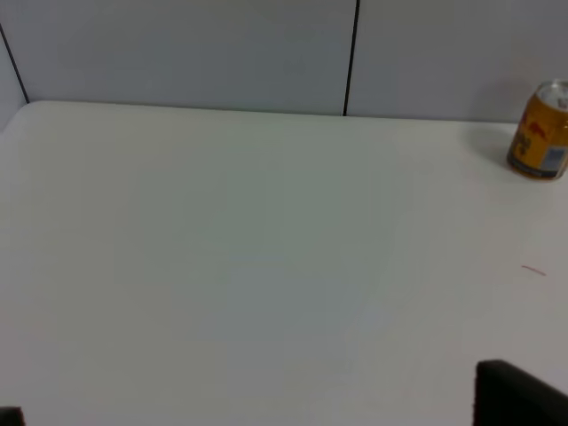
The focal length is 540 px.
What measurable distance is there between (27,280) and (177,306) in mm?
126

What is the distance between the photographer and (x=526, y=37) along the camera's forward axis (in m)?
0.574

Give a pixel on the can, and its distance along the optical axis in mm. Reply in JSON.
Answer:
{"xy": [540, 131], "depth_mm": 515}

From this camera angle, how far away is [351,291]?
1.410ft

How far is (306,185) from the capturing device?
51.6cm

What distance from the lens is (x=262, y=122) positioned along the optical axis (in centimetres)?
58.4

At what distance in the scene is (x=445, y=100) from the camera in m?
0.619

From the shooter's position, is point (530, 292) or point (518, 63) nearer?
point (530, 292)

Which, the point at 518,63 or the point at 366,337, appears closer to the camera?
the point at 366,337

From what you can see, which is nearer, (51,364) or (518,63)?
(51,364)

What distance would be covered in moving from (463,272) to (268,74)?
317mm

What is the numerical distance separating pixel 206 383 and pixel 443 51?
1.397 feet

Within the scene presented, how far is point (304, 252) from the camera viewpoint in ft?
1.503

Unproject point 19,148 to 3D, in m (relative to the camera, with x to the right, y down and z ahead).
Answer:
(-0.273, -0.062, 0.565)

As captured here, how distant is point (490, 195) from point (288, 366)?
0.857 feet

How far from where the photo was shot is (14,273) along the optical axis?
44.0 centimetres

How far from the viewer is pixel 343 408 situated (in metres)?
0.359

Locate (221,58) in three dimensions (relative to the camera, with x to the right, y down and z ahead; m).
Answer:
(-0.069, -0.168, 0.605)
